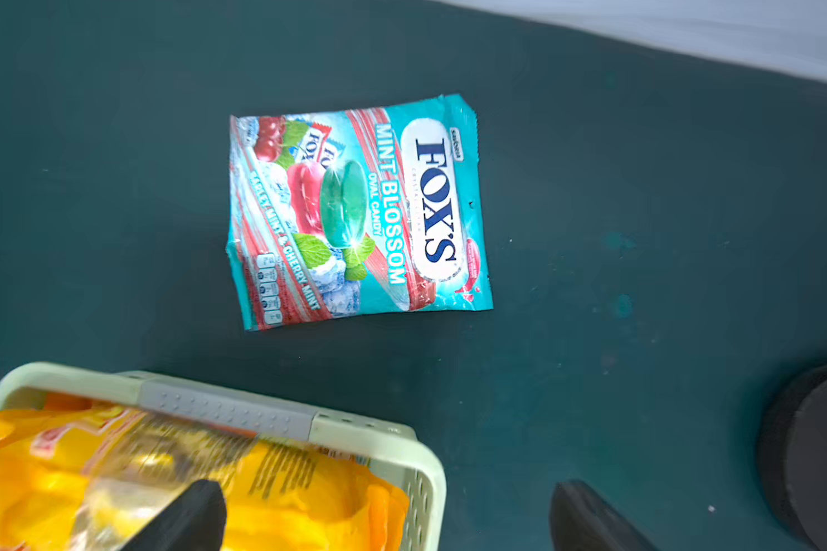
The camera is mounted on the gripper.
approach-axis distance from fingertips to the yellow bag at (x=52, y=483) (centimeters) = 3
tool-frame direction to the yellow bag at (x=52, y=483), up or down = down
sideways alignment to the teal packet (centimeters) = 2 left
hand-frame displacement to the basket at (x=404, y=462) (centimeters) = 1 right / 5 down / 6 forward
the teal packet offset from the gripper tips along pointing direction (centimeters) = 17
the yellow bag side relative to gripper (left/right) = left
